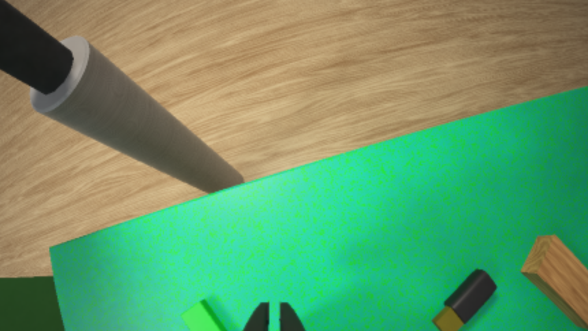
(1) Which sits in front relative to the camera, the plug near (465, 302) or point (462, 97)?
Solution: The plug near (465, 302).
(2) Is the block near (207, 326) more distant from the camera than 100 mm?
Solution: Yes.
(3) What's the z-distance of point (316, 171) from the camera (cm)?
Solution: 21.1 cm.
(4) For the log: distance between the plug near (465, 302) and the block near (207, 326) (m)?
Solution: 0.168 m.
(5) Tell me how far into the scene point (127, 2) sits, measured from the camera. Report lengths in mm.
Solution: 1095 mm.
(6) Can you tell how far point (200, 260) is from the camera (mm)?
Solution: 203 mm.
